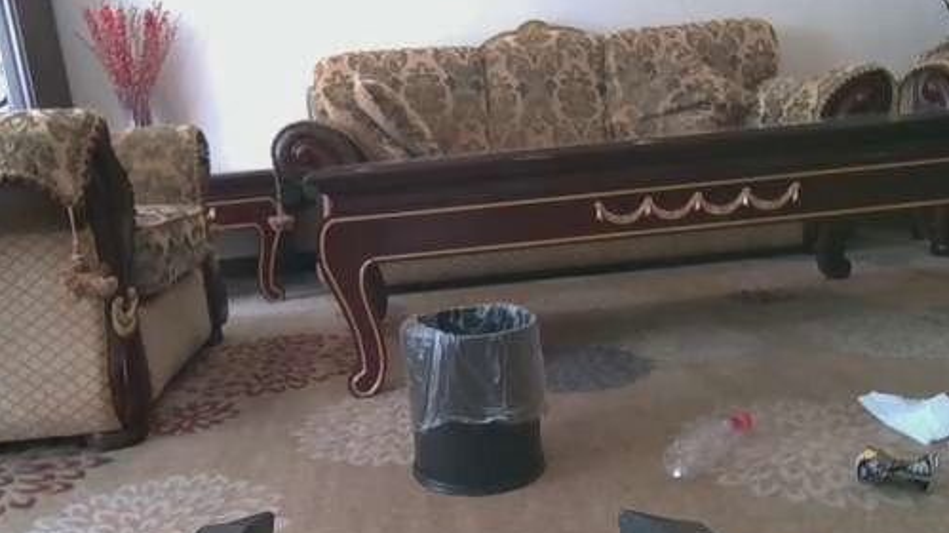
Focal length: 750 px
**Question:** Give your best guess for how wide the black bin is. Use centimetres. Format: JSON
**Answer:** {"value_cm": 21.4}

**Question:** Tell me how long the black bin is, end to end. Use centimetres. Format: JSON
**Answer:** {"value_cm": 32.3}

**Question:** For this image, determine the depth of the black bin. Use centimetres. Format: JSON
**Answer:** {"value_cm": 112.8}

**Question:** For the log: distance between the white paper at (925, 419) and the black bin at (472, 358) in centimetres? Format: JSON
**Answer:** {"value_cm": 77.7}

